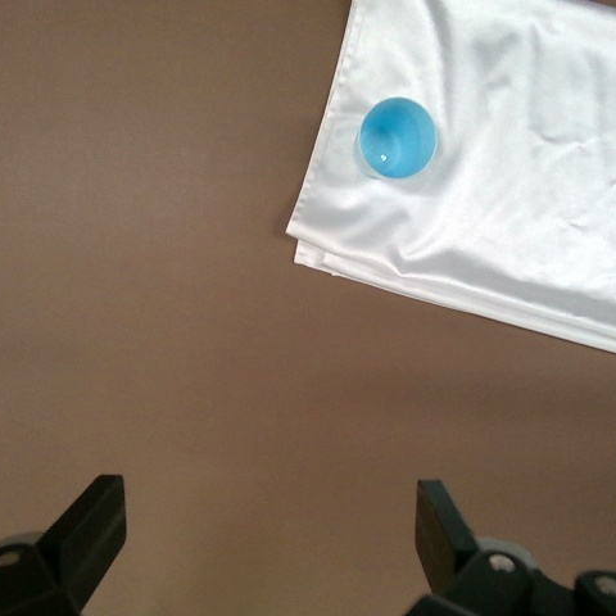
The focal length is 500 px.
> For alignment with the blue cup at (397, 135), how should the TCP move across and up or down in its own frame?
Right 4.1 in; up 8.3 in.
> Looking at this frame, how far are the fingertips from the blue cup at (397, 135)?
Approx. 16.8 in.
